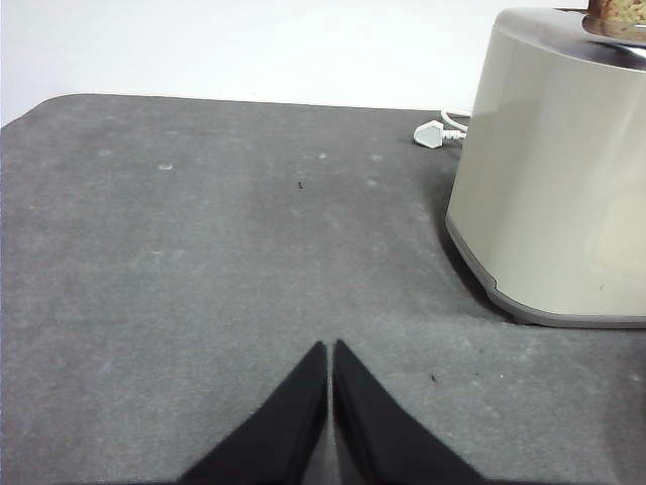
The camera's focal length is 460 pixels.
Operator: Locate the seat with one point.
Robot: I don't see any seat in this image.
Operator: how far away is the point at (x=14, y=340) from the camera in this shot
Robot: In this image, the depth of the point at (x=14, y=340) is roughly 0.275 metres.
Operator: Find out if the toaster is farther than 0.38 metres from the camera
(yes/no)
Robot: no
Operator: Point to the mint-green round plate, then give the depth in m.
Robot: I don't see a mint-green round plate.
